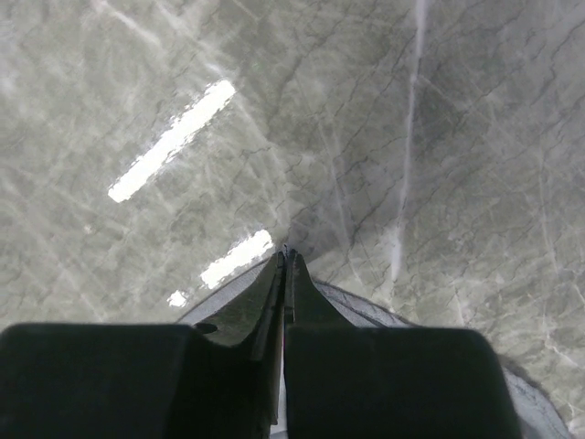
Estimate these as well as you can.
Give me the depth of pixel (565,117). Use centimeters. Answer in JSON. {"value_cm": 11.7}
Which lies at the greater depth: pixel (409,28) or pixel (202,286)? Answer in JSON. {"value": "pixel (202,286)"}
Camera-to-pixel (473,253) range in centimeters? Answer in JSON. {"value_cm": 14.5}
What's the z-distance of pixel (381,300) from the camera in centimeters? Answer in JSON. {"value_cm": 16.1}
